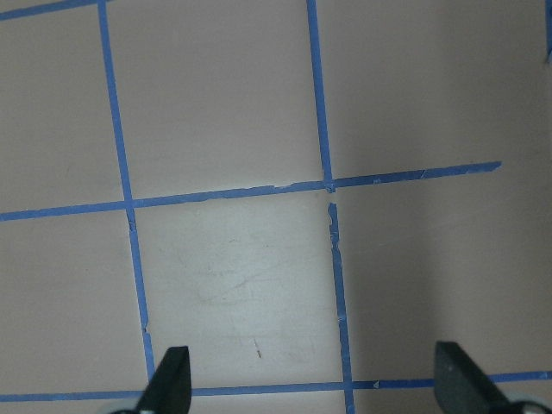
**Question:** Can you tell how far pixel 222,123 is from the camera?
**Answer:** Around 45.6 centimeters

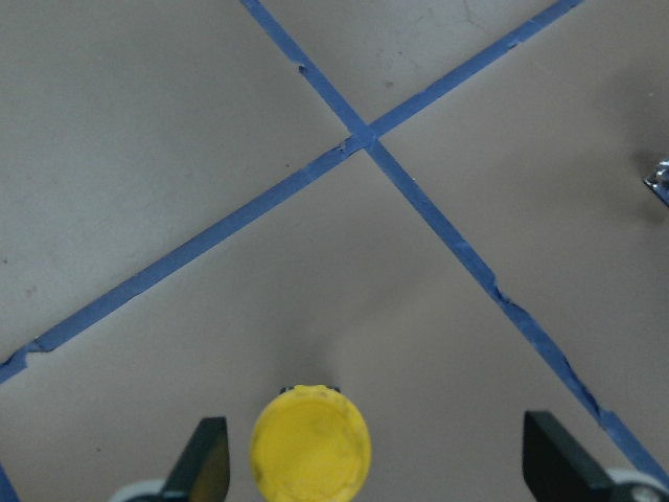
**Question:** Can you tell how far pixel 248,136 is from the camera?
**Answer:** Around 27.2 centimeters

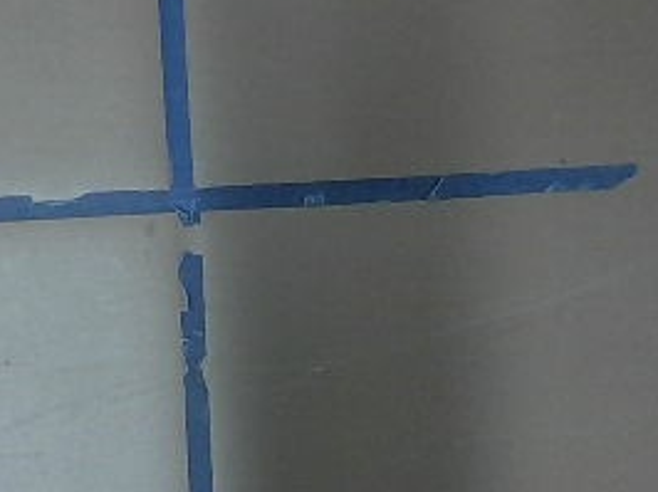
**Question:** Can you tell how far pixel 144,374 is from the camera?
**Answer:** Around 47.6 centimeters

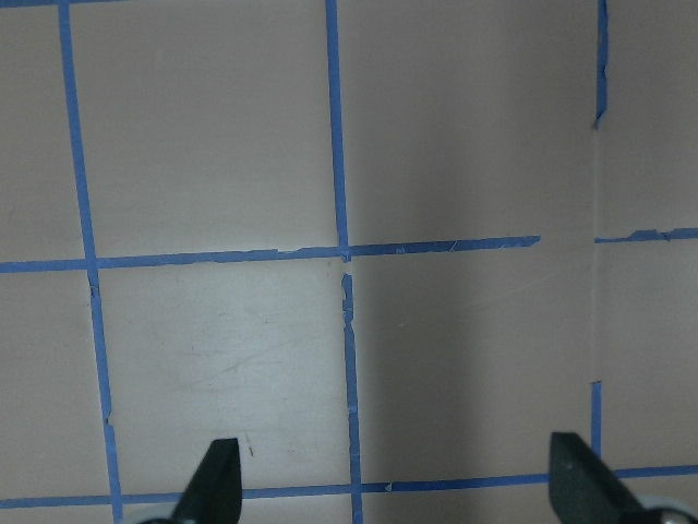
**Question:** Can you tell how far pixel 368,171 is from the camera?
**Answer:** Around 46.8 centimeters

